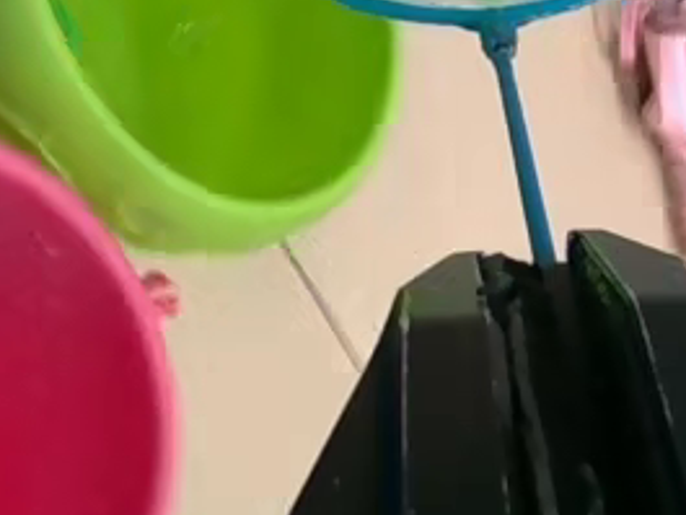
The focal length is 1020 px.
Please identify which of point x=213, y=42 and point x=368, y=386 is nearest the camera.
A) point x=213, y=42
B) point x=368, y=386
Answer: B
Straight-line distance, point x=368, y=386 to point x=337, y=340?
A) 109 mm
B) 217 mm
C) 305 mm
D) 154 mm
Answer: C
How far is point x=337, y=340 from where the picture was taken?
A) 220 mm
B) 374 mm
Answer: B
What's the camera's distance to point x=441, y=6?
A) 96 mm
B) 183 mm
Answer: B
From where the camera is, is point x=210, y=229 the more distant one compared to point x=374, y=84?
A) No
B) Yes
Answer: A
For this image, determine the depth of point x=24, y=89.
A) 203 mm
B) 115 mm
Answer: A
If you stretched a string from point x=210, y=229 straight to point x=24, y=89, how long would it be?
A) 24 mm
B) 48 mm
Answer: B
